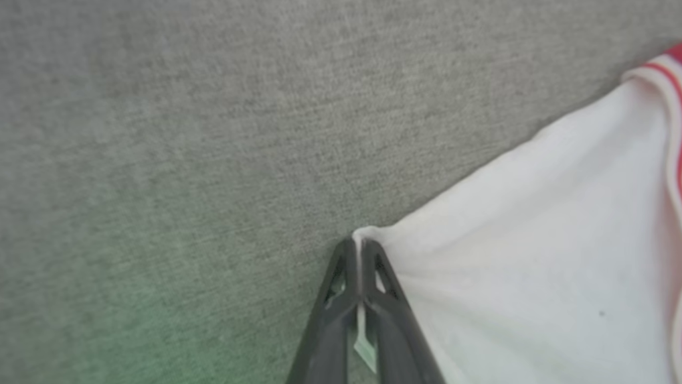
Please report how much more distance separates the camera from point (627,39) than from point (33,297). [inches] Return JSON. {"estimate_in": 1.0}
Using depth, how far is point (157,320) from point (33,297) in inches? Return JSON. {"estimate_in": 1.1}
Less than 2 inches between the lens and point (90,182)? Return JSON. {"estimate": false}
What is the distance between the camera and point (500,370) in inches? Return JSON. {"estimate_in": 3.8}
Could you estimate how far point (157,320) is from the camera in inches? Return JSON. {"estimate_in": 3.3}
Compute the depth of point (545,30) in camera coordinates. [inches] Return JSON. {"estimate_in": 4.0}
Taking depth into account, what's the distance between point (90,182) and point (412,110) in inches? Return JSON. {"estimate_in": 3.3}
